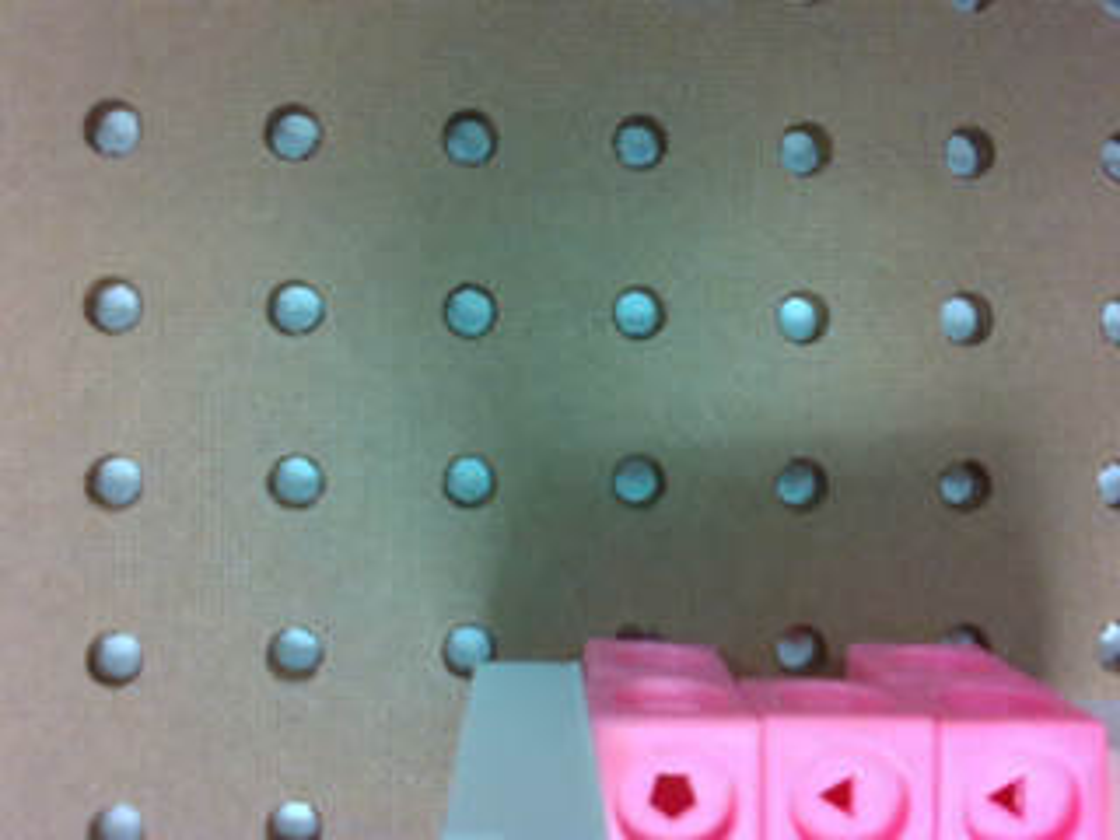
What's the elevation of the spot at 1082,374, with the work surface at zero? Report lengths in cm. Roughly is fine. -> Around 0 cm
